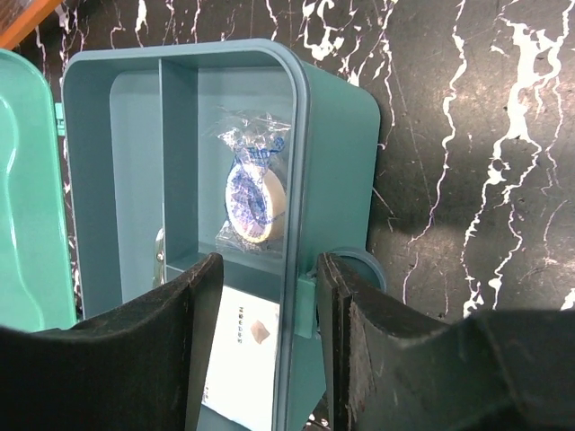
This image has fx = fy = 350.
From where the camera stands, is the point at <215, 391> or the point at <237, 179> closer? The point at <237, 179>.
From where the camera stands, is the point at <109, 326> or the point at <415, 30> closer? The point at <109, 326>.
From where the camera stands, is the point at <448, 122> or the point at <274, 222> closer? The point at <274, 222>.
Determine whether the point at <321, 16> is located at a distance greater than 50 cm from the camera. No.
